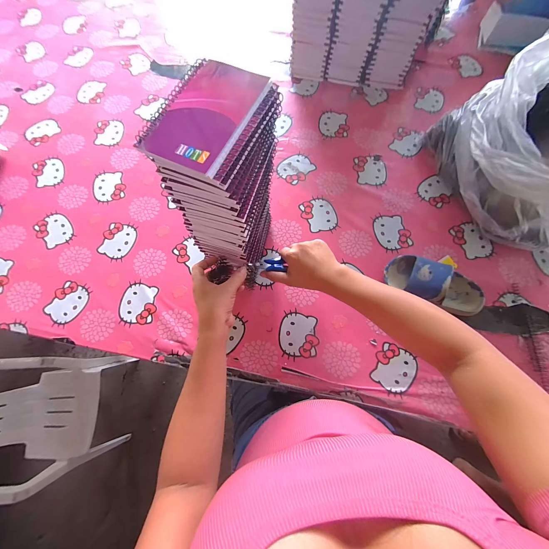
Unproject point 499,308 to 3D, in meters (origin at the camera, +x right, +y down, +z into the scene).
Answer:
(0.426, 0.064, 0.449)

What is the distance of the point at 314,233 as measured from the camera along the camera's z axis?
1.650ft

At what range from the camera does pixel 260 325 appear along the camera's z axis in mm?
451

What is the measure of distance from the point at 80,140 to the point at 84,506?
1640 mm

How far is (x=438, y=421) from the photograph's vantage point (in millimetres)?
394

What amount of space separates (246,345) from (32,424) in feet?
3.666

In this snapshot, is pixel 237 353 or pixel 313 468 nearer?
pixel 313 468

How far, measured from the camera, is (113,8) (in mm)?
732

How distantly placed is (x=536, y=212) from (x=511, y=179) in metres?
0.080

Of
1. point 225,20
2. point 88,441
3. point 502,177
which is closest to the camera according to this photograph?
point 502,177

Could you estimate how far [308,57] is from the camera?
589mm

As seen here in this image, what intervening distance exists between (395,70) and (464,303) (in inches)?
22.58

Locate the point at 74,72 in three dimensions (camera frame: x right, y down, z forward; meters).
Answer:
(-0.554, -0.559, 0.655)

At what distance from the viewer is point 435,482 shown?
181mm

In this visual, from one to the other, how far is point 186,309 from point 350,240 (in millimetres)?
363

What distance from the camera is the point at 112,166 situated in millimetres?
561

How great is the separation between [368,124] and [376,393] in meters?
0.605

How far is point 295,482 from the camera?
7.40 inches

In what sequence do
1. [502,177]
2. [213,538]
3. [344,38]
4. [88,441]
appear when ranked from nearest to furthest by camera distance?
[213,538]
[502,177]
[344,38]
[88,441]

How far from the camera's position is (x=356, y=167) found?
54.8cm

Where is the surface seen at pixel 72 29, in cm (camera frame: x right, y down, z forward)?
(-60.2, -72.9, 70.4)

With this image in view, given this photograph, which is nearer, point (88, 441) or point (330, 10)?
point (330, 10)

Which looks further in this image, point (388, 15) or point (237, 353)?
point (388, 15)
